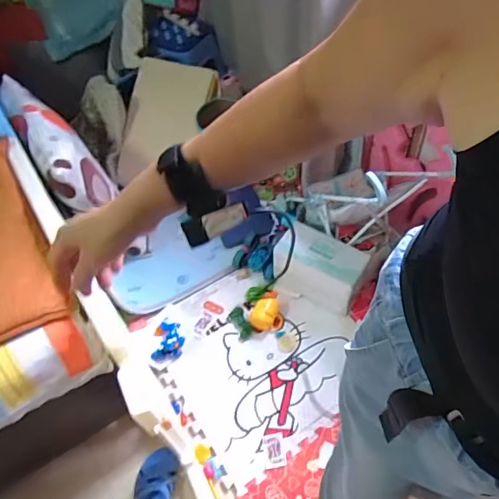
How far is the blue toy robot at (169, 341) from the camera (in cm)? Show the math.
Endpoints: (167, 320), (167, 361)
Actual size ≈ 12.9 cm
Apparent size = 361 - 320 = 41 px
Focal length ≈ 440 px
Distance = focal length * actual size / apparent size = 440 * 12.9 / 41 = 138.4 cm
